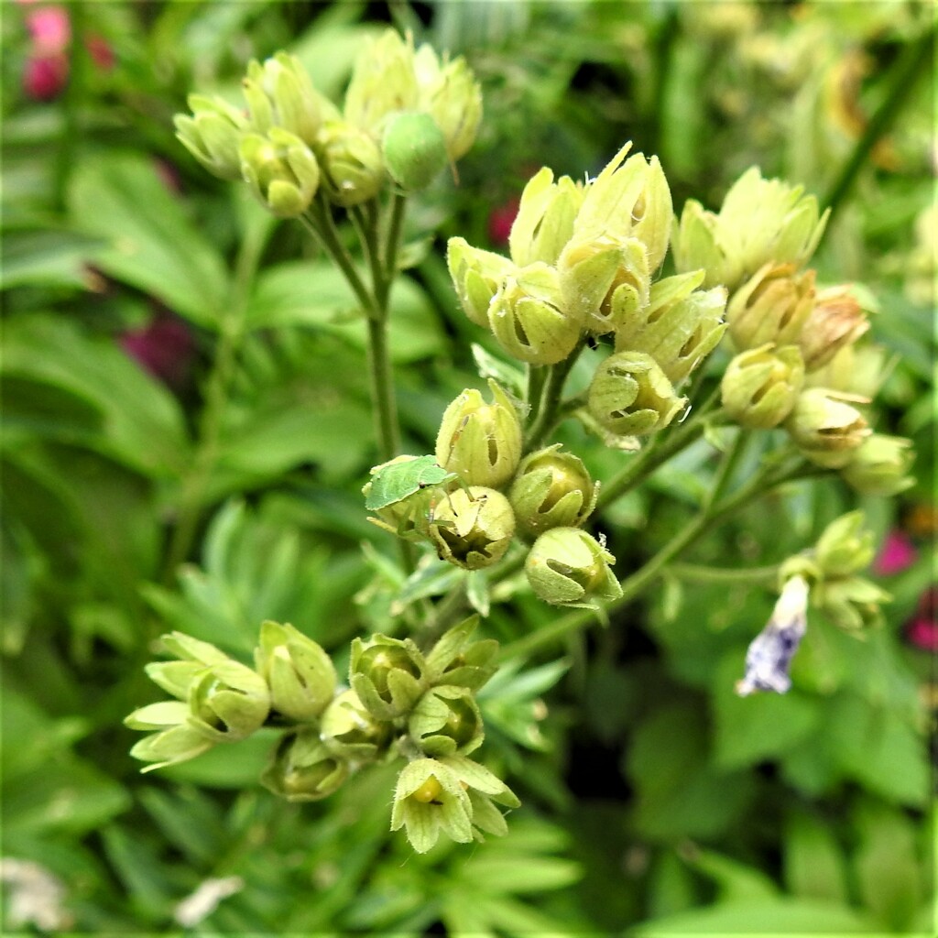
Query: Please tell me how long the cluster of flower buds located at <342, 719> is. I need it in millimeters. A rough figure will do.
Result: approx. 37 mm
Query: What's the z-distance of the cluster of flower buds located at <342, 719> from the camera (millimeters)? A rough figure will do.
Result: approx. 142 mm
